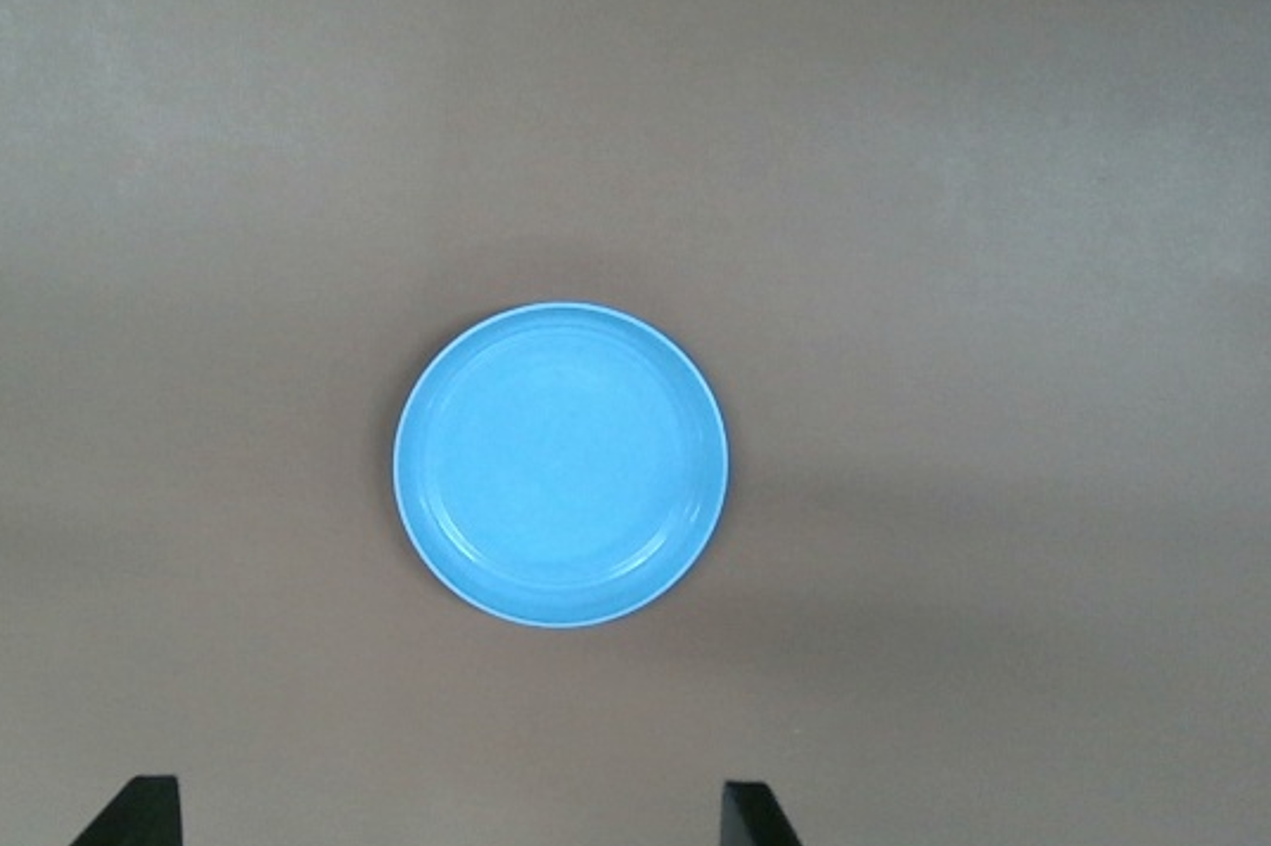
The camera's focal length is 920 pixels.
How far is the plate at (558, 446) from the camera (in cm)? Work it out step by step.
Physical span ≈ 19.8 cm
Edge pixels: (394, 465), (726, 465)
Apparent span = 726 - 394 = 332 px
Distance from the camera = focal length × physical span / apparent span = 920 × 19.8 / 332 = 54.9 cm
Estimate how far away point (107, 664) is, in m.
0.599
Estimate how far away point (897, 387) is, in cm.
55.8
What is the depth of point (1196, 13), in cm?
51.2
